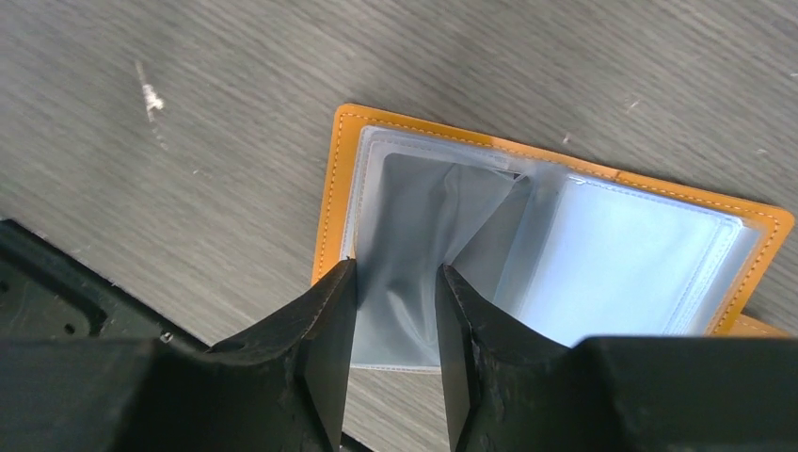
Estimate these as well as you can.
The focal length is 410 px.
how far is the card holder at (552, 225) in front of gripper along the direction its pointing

About 0.009 metres along the axis.

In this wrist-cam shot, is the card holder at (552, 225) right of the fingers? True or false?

true

